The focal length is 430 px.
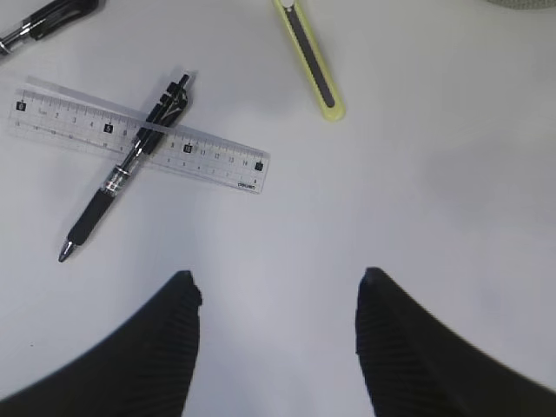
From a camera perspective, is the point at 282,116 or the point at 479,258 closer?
the point at 282,116

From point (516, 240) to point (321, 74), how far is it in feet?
0.633

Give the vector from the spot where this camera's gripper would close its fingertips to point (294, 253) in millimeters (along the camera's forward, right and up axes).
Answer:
(186, 11, -18)

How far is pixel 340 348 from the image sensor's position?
317 millimetres

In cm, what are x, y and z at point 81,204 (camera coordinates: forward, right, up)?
(28.6, -13.2, -0.8)

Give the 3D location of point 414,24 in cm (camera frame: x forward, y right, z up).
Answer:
(30.1, 9.5, 11.8)

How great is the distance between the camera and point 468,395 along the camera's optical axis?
0.210ft

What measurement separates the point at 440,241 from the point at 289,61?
0.171 metres

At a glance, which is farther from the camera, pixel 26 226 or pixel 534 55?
pixel 534 55

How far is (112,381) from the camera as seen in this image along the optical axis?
67 mm

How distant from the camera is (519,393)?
64mm

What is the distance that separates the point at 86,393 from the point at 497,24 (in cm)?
34.0

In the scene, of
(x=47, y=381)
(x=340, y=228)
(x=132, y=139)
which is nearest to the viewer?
(x=47, y=381)

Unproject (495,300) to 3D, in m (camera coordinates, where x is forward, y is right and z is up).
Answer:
(0.328, 0.164, -0.082)

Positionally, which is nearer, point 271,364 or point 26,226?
point 26,226

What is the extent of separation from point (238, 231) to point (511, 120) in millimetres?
215

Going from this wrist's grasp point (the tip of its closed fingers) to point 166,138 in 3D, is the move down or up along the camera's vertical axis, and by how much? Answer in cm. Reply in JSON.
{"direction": "up", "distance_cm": 6.1}

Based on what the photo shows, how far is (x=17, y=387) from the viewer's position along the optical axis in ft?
0.959

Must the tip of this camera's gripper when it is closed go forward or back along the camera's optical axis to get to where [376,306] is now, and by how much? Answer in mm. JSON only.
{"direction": "back", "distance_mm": 21}

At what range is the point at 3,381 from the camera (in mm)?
291

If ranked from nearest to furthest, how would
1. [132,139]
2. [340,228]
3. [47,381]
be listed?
[47,381] < [132,139] < [340,228]

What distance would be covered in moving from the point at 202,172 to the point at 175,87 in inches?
2.30

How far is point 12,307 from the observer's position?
11.30 inches

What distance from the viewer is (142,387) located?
71 mm

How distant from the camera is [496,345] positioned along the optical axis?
0.331 meters

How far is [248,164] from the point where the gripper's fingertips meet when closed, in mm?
182

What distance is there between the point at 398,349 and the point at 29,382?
300 millimetres
